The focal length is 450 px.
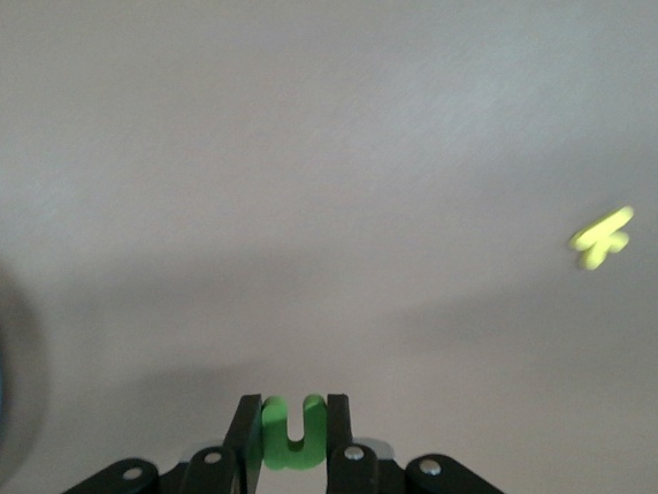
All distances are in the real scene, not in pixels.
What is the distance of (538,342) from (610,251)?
0.231ft

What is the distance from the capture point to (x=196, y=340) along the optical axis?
265 mm

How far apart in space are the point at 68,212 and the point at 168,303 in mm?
77

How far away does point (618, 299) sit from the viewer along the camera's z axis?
0.276 m

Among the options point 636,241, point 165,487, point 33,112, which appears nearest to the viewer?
point 165,487

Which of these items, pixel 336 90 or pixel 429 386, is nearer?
pixel 336 90

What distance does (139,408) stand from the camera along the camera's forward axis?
26.8 centimetres

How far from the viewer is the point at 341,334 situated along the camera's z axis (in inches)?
10.61

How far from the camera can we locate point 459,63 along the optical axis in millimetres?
256

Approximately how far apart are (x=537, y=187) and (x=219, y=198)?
0.188 meters

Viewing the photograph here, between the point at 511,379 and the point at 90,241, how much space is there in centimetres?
26.9

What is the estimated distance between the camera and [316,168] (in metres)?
0.259

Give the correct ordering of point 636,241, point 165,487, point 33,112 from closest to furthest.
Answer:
1. point 165,487
2. point 33,112
3. point 636,241

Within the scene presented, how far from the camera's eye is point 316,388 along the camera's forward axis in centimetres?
27.2

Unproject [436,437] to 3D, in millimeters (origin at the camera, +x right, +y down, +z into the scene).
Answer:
(68, 121, 280)

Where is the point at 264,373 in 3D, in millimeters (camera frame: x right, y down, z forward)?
(-40, 77, 270)

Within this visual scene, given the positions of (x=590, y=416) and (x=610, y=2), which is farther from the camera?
(x=590, y=416)

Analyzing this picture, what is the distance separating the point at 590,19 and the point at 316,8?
0.157 meters

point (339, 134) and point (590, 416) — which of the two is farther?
point (590, 416)

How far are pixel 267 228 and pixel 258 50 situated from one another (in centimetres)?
10.0

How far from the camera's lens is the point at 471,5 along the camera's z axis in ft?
0.831

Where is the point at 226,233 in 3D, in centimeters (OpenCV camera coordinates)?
(-6.0, -0.8, 26.0)

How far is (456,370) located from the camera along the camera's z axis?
0.276 m
